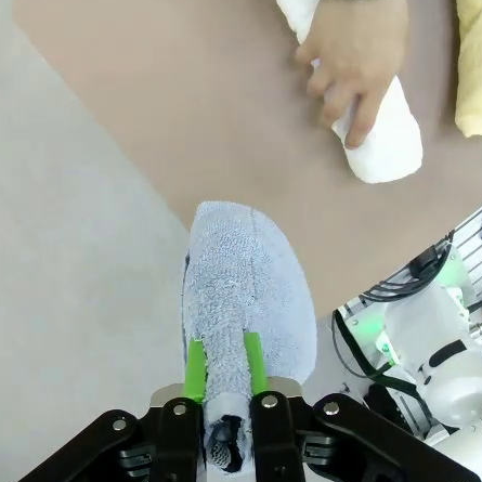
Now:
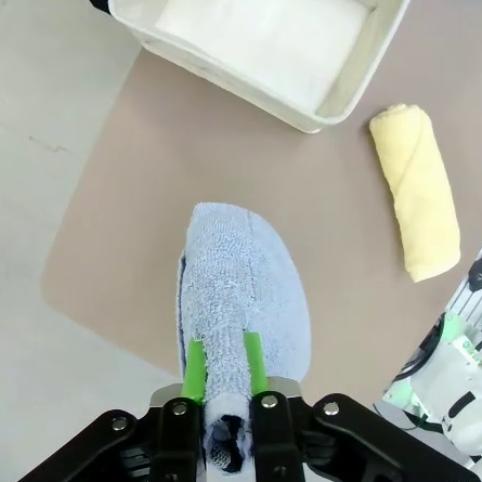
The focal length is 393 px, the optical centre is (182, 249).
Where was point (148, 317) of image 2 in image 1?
[120, 59]
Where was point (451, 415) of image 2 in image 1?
[432, 363]
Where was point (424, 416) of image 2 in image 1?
[384, 366]
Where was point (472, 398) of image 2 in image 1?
[462, 348]
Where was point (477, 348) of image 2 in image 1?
[469, 308]
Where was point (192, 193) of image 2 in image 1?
out of view
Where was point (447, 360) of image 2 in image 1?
[438, 303]
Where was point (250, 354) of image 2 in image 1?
moved
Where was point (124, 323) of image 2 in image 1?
[86, 58]
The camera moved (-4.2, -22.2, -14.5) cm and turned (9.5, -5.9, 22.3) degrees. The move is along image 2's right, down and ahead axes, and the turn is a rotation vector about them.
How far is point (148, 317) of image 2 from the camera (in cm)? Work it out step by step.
Same point in image 1: (120, 59)
Lens distortion: too large to triangulate
Estimated depth ≈ 60.3 cm
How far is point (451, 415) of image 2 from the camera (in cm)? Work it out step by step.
Same point in image 1: (432, 363)
Lens distortion: too large to triangulate
Estimated depth ≈ 52.7 cm
